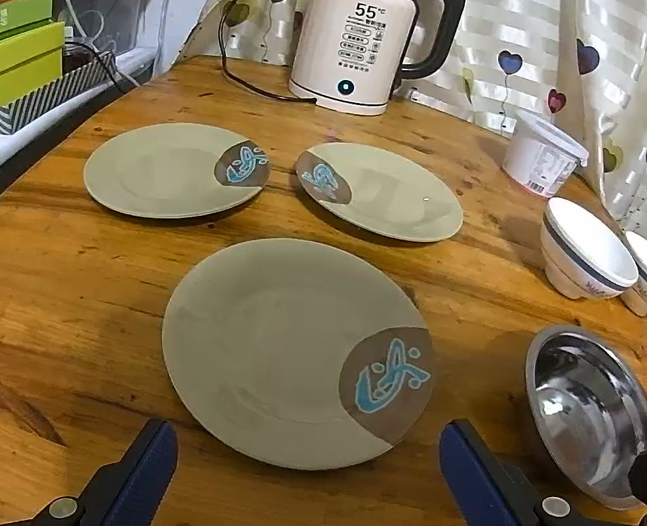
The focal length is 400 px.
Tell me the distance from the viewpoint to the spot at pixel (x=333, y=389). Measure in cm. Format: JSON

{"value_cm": 20.2}

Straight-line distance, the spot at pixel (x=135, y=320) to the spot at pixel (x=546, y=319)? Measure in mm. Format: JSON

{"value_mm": 309}

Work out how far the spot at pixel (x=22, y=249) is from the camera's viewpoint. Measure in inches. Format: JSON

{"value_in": 8.8}

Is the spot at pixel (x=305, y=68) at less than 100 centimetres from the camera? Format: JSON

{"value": true}

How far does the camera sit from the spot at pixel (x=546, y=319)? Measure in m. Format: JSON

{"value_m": 0.301}

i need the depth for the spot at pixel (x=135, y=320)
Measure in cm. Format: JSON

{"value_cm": 20.8}

